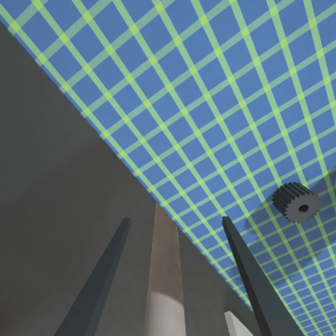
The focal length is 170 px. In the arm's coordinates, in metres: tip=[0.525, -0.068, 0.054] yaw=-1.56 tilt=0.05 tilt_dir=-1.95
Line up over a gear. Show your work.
Gear: at (293, 199)
Going straight down, the gripper lands at: (173, 178)
Error right in the picture ~ 0.115 m
Error up in the picture ~ -0.016 m
Picture right, in the arm's axes = (cos(yaw), sin(yaw)) = (cos(-1.56), sin(-1.56)) = (0.011, -1.000)
Picture up, in the arm's axes = (-sin(yaw), cos(yaw)) = (1.000, 0.011)
Move = error right * picture right + error up * picture up = 0.115 * (0.011, -1.000) + (-0.016) * (1.000, 0.011) = (-0.015, -0.115) m
Target = tip + move = (0.525, -0.068) + (-0.015, -0.115) = (0.510, -0.183) m
Distance to move = sqrt((-0.015)**2 + (-0.115)**2) = 0.116 m
Lined up already (within 0.02 m)? 0.116 >= 0.02, so no
